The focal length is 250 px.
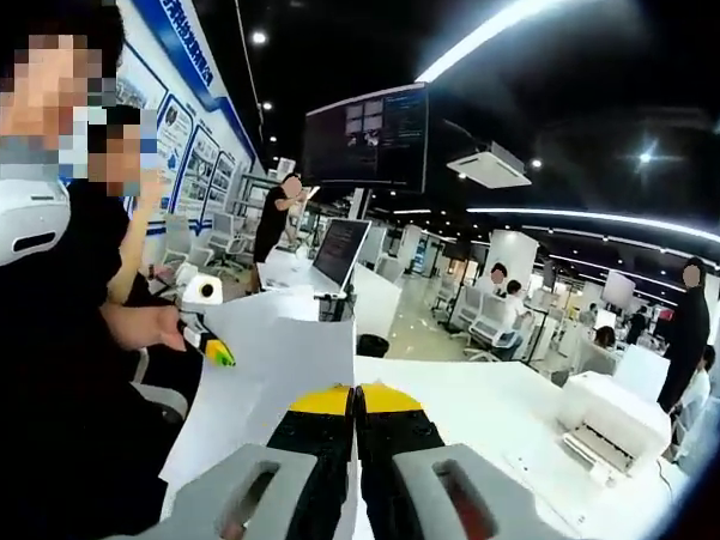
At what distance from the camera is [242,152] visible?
395.0 cm

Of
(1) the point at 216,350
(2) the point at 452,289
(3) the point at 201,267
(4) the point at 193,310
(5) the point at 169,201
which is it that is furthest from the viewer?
(2) the point at 452,289

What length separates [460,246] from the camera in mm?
4775

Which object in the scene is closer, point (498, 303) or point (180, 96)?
point (180, 96)

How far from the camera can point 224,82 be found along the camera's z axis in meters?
2.052

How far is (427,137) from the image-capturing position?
63.8 centimetres

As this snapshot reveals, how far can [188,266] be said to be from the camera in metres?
0.357

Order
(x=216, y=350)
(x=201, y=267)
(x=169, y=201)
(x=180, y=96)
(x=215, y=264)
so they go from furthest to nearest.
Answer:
(x=215, y=264) > (x=201, y=267) > (x=169, y=201) > (x=180, y=96) > (x=216, y=350)

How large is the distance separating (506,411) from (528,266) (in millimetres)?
5874

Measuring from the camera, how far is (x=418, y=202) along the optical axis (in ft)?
16.627

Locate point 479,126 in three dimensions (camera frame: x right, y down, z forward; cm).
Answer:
(146.9, -175.3, 246.1)

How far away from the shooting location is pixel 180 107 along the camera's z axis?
1.437 meters

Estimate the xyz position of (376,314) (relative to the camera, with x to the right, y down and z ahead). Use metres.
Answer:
(0.148, 0.390, 2.195)

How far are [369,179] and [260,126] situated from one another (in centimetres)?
443.3

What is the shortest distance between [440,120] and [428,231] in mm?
2822

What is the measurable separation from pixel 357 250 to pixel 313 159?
47.9cm

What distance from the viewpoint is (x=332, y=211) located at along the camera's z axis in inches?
197.76

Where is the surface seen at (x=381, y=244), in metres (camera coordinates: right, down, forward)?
(0.356, -0.416, 4.148)

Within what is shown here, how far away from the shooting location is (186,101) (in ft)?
4.859

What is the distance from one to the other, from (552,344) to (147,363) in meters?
5.992

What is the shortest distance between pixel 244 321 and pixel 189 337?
8.9cm

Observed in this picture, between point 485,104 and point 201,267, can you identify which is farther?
point 201,267

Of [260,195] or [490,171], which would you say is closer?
[490,171]
